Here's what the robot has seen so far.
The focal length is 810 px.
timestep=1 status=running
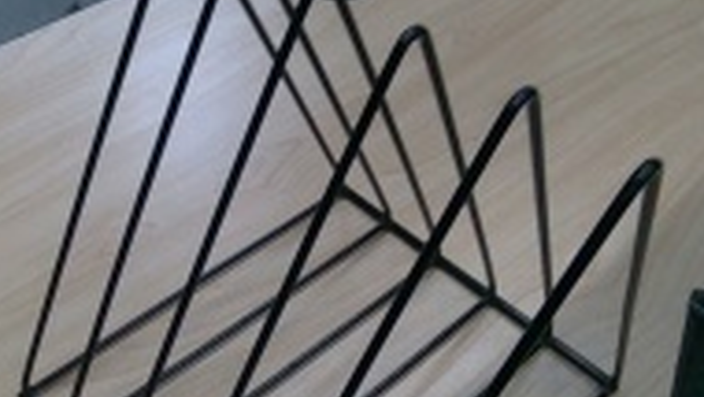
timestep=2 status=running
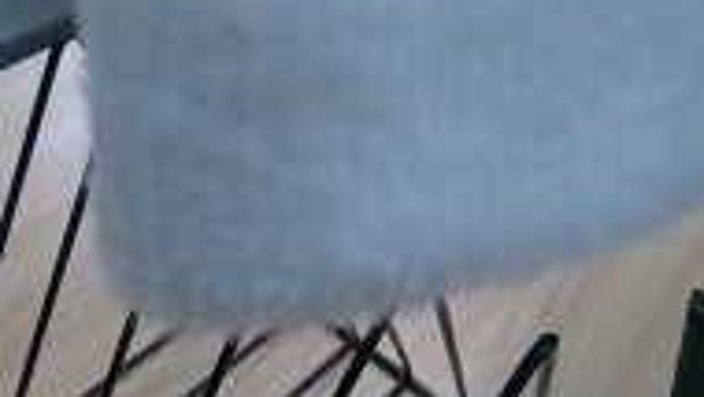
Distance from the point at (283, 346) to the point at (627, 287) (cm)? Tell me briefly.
Close to 18.2 centimeters.
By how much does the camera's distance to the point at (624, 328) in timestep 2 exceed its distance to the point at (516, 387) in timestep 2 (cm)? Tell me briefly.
The point at (624, 328) in timestep 2 is farther by 24.6 centimeters.
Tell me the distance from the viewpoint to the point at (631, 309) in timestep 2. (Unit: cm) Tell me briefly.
Looks like 42.0 centimeters.
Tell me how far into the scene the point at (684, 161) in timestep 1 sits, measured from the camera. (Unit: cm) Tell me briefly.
About 46.1 centimeters from the camera.
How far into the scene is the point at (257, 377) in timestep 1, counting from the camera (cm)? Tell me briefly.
33.2 centimeters, roughly.
